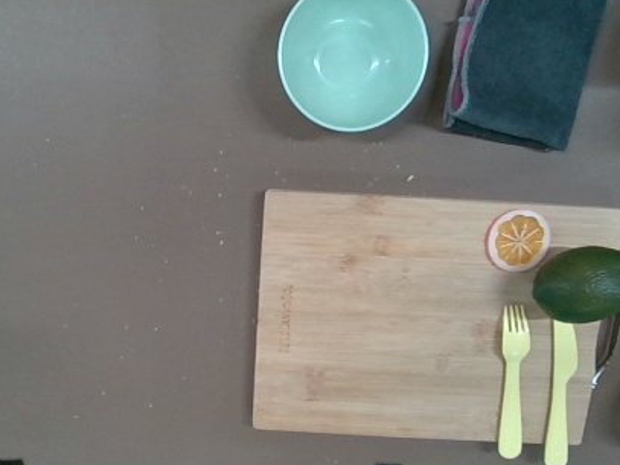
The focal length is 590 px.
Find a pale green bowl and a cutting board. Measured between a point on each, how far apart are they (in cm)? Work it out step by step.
Pale green bowl: pixel (354, 48), depth: about 50.2 cm
Cutting board: pixel (381, 295), depth: about 55.2 cm
Gap across the image: about 21.6 cm
Depth gap = 55.2 - 50.2 = 5.0 cm
Straight-line distance = sqrt(gap across the image^2 + depth gap^2) = sqrt(21.6^2 + 5.0^2) = 22.2 cm
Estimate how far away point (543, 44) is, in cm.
49.5
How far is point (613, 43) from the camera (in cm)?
50.9
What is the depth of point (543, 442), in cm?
58.4
